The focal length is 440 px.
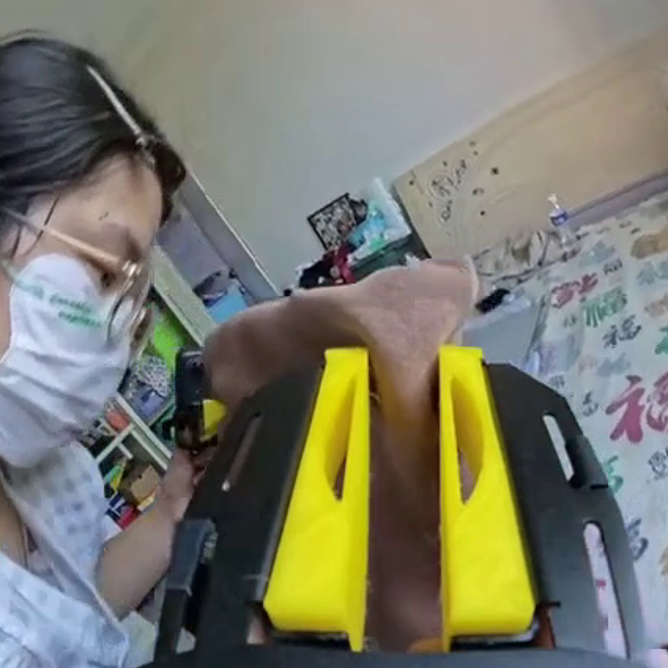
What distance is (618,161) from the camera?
1.461 meters

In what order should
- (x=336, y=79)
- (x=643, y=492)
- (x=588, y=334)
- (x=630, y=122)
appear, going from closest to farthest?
1. (x=643, y=492)
2. (x=588, y=334)
3. (x=630, y=122)
4. (x=336, y=79)

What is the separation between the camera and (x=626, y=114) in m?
1.372

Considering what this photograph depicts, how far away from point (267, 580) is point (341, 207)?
2277mm

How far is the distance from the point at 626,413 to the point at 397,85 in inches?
66.42

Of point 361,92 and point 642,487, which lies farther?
point 361,92

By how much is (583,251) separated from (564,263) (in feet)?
0.276

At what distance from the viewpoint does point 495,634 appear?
0.175ft

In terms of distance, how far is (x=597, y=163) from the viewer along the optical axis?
4.952 feet

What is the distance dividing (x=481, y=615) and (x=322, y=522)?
30mm

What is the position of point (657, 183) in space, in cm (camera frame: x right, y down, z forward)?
(122.7, -61.4, 135.9)

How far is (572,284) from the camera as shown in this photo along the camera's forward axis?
1.239m

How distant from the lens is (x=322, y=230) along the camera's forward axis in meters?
2.350

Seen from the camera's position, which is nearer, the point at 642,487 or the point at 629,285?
the point at 642,487

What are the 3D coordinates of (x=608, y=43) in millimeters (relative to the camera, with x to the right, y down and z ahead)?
(1011, -1166, 1291)

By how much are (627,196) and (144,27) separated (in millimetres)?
2626

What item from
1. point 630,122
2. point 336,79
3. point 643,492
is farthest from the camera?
point 336,79

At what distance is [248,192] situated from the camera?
94.61 inches

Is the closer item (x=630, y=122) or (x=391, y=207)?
(x=630, y=122)

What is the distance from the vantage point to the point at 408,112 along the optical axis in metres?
1.830

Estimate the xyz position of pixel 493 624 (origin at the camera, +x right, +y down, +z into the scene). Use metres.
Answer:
(0.022, 0.043, 0.053)

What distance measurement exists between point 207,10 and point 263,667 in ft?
8.669

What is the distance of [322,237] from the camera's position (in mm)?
2364
